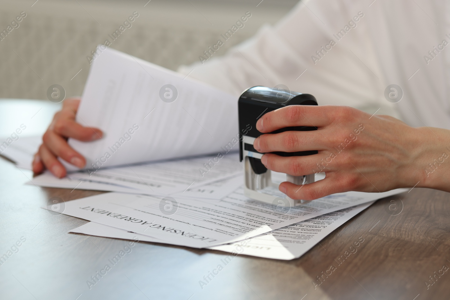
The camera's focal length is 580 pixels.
Teleop here, how wide is the black self-inking stamp so I can set the jaws?
It measures about 2.7 inches.
Estimate the physical length of the black self-inking stamp from the picture.
It's about 4.1 inches long.
What distance separates the black self-inking stamp from the camera?
About 20.9 inches.
Determine the length of the document with paragraphs of text at x=206, y=214.
Around 11.9 inches long.
Determine the distance from the document with paragraphs of text at x=206, y=214 to the black self-inking stamp at x=249, y=133.
Somewhere around 3.3 inches.
